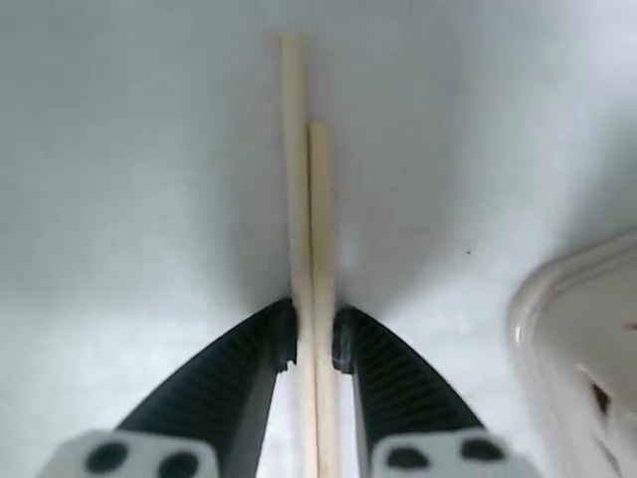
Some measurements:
Q1. Let me know the depth of the point at column 450, row 97. [cm]
A1. 10.5 cm, roughly.

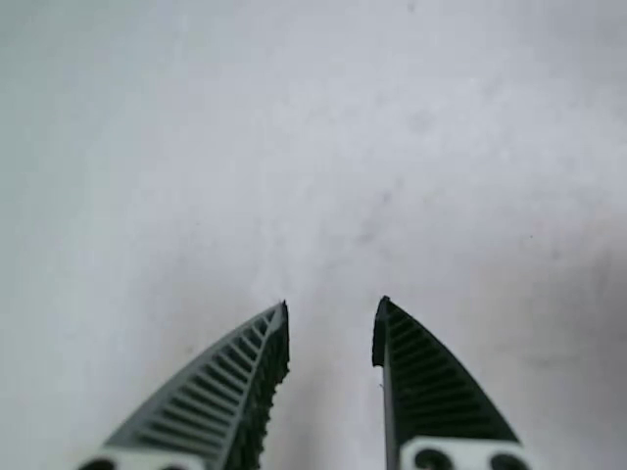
Q2. Let me know the depth of the point at column 219, row 314. [cm]
A2. 19.2 cm, roughly.

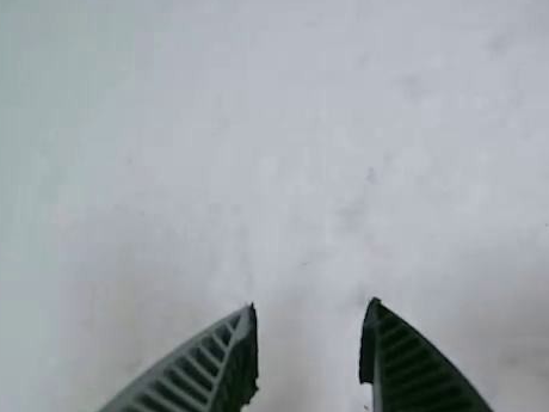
Q3. Let me know the depth of the point at column 536, row 217. [cm]
A3. 16.7 cm, roughly.

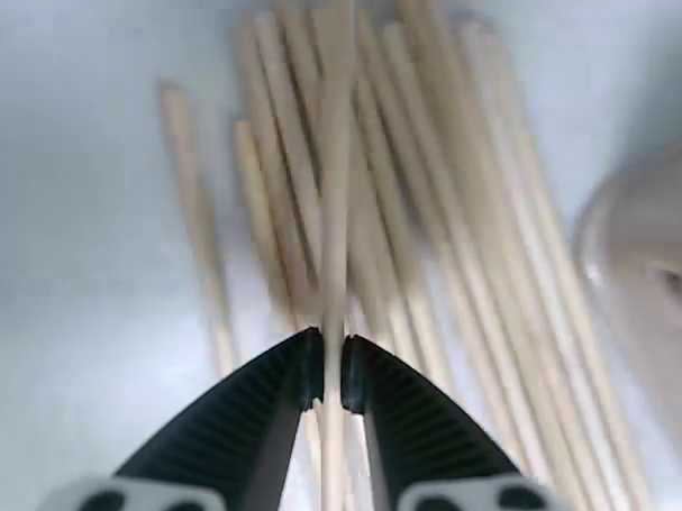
Q4. Let me know the depth of the point at column 118, row 258. [cm]
A4. 13.2 cm, roughly.

